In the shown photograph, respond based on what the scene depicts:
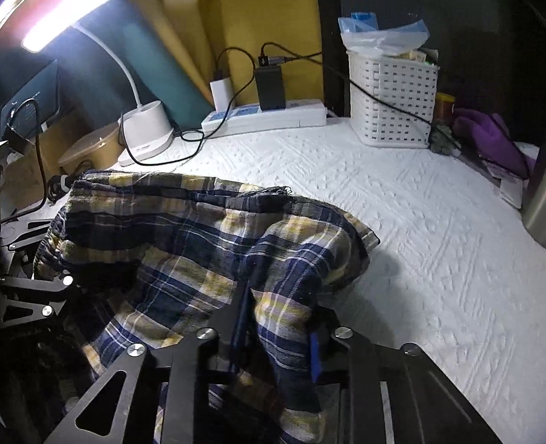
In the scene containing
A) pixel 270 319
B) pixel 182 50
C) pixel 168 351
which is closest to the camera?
pixel 168 351

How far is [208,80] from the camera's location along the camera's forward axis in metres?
0.31

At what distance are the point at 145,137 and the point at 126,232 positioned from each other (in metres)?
0.30

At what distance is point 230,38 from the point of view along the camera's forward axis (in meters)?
0.26

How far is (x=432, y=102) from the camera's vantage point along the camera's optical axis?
0.19 m

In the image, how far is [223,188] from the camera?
0.14m

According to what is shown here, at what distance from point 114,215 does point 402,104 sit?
0.948 ft

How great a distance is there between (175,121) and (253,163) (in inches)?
8.43

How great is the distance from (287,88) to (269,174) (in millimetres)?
188

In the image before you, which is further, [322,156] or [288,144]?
[288,144]

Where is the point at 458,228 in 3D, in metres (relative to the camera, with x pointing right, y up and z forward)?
(0.159, -0.003, 0.149)

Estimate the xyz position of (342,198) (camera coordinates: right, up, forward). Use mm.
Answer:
(60, 21, 193)

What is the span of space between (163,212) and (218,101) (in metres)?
0.27

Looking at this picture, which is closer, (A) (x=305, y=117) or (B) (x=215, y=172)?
(B) (x=215, y=172)

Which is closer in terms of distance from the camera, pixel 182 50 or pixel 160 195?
pixel 160 195

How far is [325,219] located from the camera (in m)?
0.11

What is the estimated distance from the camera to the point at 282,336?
3.20 inches

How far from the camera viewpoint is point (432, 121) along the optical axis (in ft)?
0.70

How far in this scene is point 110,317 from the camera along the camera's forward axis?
0.11 meters

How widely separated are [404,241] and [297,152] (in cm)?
15.9

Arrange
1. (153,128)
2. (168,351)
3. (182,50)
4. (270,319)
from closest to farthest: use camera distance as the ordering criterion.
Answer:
(168,351)
(270,319)
(182,50)
(153,128)

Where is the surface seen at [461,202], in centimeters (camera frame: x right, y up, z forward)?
(18.4, 2.1, 16.7)

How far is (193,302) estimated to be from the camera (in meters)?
0.12
